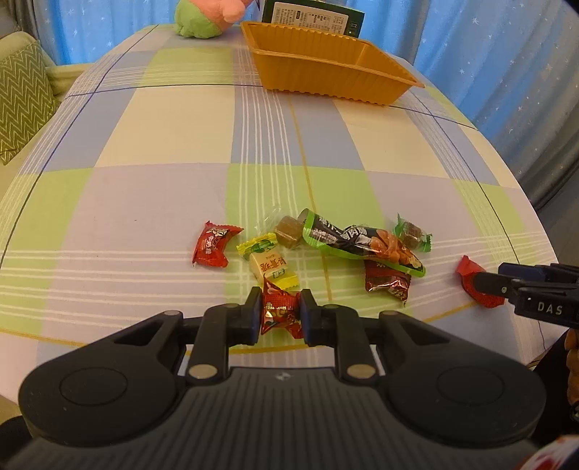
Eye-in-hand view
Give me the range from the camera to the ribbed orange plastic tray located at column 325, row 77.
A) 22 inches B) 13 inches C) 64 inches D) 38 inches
B

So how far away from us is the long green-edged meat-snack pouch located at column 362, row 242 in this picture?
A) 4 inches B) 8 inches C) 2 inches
B

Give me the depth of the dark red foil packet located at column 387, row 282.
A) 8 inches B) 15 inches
A

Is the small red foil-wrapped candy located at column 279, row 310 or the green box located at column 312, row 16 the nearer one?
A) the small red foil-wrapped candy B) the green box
A

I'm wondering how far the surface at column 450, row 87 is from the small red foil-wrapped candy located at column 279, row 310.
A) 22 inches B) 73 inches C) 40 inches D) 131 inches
C

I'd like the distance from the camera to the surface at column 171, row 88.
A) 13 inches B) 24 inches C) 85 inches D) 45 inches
A

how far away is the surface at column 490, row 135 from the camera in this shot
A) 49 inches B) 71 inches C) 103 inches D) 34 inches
D

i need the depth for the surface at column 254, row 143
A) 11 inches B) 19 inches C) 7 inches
A

